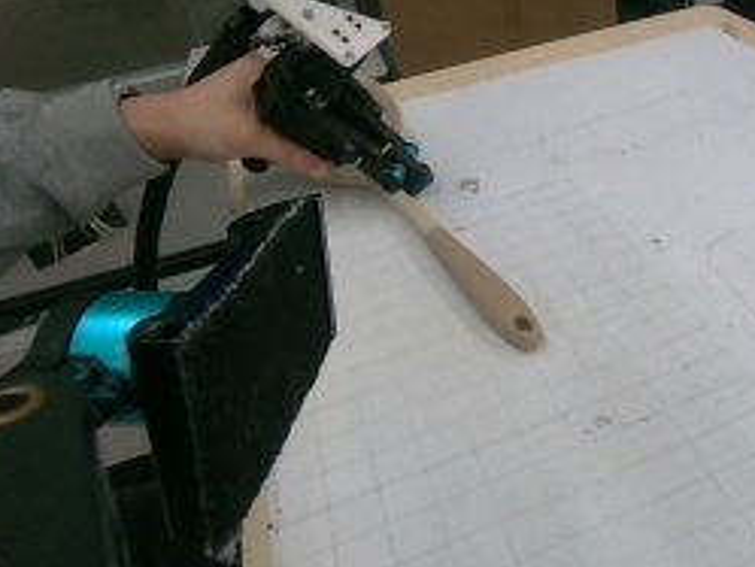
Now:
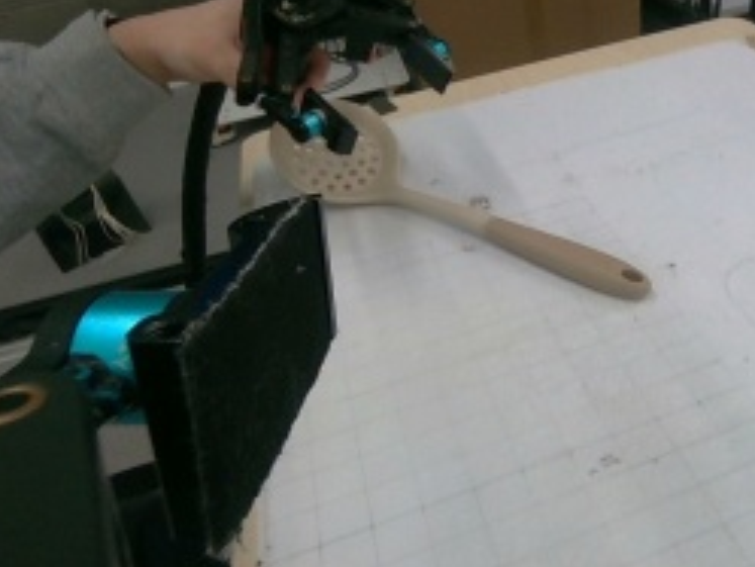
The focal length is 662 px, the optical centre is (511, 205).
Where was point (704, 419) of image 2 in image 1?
[691, 381]
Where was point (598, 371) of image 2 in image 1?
[589, 340]
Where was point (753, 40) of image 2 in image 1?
[729, 28]
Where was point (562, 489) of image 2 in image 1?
[559, 449]
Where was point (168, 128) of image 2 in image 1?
hidden
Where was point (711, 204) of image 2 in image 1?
[692, 183]
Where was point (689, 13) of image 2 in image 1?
[665, 3]
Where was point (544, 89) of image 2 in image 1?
[527, 75]
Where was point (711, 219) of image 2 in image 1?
[692, 197]
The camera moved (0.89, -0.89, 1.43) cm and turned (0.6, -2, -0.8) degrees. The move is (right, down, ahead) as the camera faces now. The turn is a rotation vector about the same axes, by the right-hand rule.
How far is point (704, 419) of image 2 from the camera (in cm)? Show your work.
Same point in image 1: (691, 381)
Lens distortion: small
Without the rotation = (691, 381) rotated by (-0.6, 2, 0.8) degrees = (714, 393)
Parallax in y = 393 − 419 = -26 px
Pixels from centre = 393 − 205 = 188 px
Depth = (focal length × move down − pixels from centre × move ahead) ÷ parallax = (662 × (-0.89) − 188 × 1.43) ÷ (-26) = (-589.18 − 268.84) ÷ (-26) = -858.02 ÷ (-26) = 33.0 cm
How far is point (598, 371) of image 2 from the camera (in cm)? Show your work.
Same point in image 1: (589, 340)
Lens distortion: small
Without the rotation = (589, 340) rotated by (-0.6, 2, 0.8) degrees = (611, 349)
Parallax in y = 349 − 371 = -22 px
Pixels from centre = 349 − 205 = 144 px
Depth = (focal length × move down − pixels from centre × move ahead) ÷ parallax = (662 × (-0.89) − 144 × 1.43) ÷ (-22) = (-589.18 − 205.92) ÷ (-22) = -795.1 ÷ (-22) = 36.1 cm
